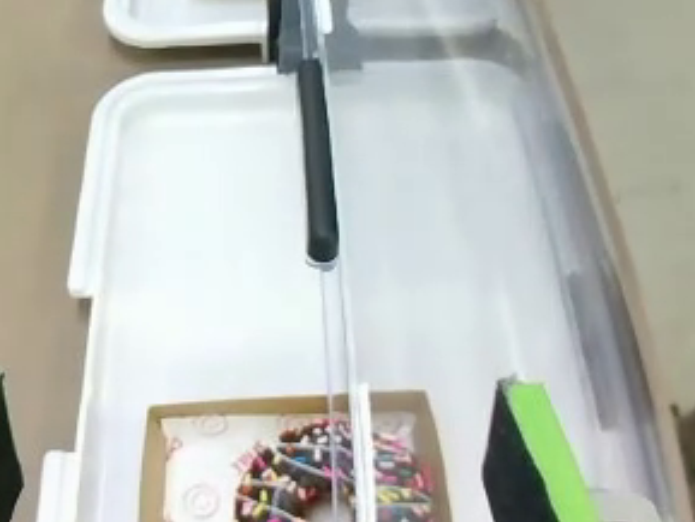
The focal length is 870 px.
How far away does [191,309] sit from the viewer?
50.2 centimetres

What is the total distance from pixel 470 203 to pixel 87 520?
287 mm

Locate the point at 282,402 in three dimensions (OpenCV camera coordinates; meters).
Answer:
(-0.032, 0.073, 0.442)

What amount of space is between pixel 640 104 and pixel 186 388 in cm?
161.2

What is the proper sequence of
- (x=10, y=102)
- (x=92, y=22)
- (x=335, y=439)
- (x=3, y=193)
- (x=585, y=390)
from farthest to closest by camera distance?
(x=92, y=22) → (x=10, y=102) → (x=3, y=193) → (x=585, y=390) → (x=335, y=439)

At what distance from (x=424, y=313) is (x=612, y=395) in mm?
113

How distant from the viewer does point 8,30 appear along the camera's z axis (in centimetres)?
64.9

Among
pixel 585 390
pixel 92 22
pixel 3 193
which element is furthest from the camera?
pixel 92 22

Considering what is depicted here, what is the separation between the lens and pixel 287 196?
0.552 metres

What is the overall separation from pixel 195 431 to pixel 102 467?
0.174 feet

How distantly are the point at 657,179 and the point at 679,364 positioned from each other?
0.424m

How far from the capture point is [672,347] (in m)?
1.508

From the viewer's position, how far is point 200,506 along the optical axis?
43.2 cm

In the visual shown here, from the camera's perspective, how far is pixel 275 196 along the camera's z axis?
551 millimetres

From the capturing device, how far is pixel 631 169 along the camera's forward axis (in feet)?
5.701

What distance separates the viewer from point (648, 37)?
1.975 meters

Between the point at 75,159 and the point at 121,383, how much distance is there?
18.1 cm

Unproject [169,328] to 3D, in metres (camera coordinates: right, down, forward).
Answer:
(-0.101, 0.040, 0.494)

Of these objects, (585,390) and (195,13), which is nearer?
(585,390)

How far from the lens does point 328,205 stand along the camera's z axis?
12.03 inches

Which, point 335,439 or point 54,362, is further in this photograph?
point 54,362

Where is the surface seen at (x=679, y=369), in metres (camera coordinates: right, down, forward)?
(0.597, 0.202, 1.484)

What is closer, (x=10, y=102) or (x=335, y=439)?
(x=335, y=439)
